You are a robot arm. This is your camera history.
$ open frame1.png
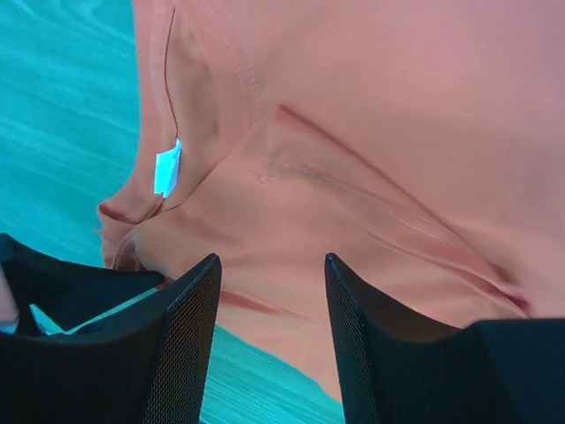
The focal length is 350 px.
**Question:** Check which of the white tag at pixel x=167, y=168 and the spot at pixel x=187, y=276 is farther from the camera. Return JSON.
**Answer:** {"result": "white tag at pixel x=167, y=168"}

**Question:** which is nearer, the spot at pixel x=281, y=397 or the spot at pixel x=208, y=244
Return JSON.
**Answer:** {"result": "spot at pixel x=208, y=244"}

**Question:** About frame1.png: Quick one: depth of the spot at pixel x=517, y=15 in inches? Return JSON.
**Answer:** {"result_in": 5.0}

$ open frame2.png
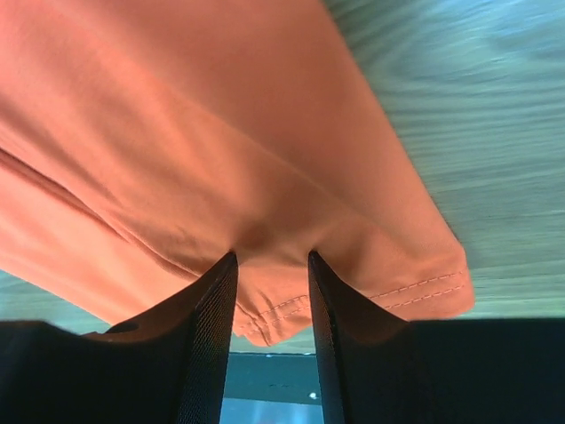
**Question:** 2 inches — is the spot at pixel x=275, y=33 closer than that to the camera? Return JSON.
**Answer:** {"result": false}

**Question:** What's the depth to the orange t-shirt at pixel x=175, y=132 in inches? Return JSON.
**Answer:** {"result_in": 4.3}

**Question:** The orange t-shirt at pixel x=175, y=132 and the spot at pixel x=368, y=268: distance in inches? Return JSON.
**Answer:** {"result_in": 3.5}

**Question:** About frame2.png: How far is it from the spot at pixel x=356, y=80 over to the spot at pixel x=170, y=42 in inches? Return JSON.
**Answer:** {"result_in": 1.8}

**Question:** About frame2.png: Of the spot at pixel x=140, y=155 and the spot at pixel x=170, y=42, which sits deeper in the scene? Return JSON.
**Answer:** {"result": "spot at pixel x=140, y=155"}

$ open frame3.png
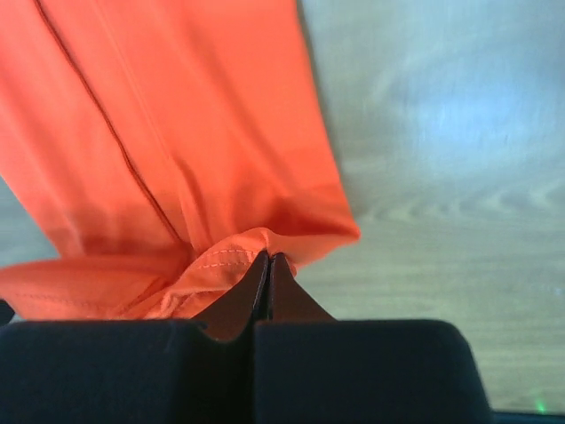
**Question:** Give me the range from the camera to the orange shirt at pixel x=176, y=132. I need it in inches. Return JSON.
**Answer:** {"result_in": 7.8}

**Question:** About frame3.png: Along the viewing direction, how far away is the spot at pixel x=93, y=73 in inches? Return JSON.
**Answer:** {"result_in": 7.5}

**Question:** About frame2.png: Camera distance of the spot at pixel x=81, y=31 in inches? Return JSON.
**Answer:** {"result_in": 3.5}

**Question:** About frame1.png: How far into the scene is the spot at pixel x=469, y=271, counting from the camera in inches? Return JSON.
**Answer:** {"result_in": 7.0}

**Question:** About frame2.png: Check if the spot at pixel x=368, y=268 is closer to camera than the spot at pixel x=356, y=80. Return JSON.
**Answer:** {"result": false}

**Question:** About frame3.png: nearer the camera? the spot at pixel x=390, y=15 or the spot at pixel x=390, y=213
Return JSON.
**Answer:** {"result": "spot at pixel x=390, y=15"}

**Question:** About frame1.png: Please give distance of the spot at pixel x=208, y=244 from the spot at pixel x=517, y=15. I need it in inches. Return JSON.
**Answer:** {"result_in": 8.0}

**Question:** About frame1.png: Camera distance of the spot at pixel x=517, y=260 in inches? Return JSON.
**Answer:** {"result_in": 6.6}

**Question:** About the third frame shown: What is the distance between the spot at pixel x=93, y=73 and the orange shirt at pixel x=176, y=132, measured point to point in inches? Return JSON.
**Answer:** {"result_in": 2.1}

